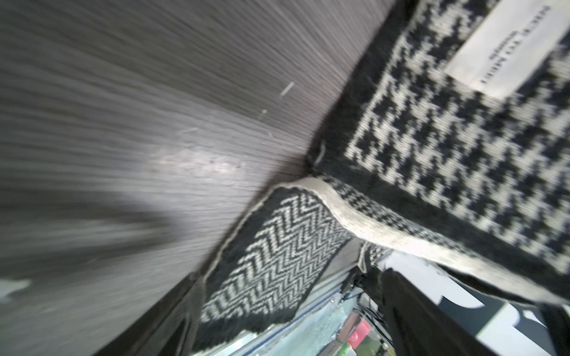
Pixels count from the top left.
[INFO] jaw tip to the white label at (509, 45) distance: 18.9 centimeters.
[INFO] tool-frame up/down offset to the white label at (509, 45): Up: 9.9 centimeters.
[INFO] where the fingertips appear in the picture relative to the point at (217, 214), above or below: Below.
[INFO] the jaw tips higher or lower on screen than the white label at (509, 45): Lower.
